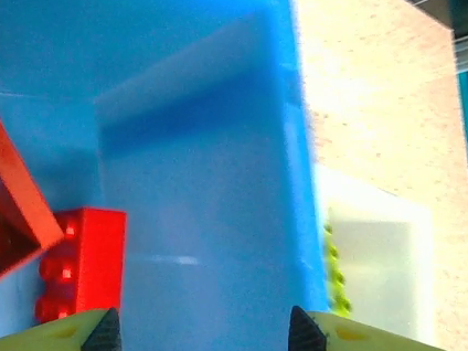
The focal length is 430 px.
Suppose a grasp at the current spot misses the red lego at (81, 269). Seen from the camera, which side of the red lego at (81, 269) did the empty grasp land on, right or left?
[A] left [B] right
Answer: B
For the red lego at (81, 269) to switch to the other side of the gripper, must it move left or right in the camera's view?
[A] left [B] right
Answer: B
Is the blue bin at (129, 48) neither right of the centre nor in the exact middle of the photo?
[A] yes [B] no
Answer: A
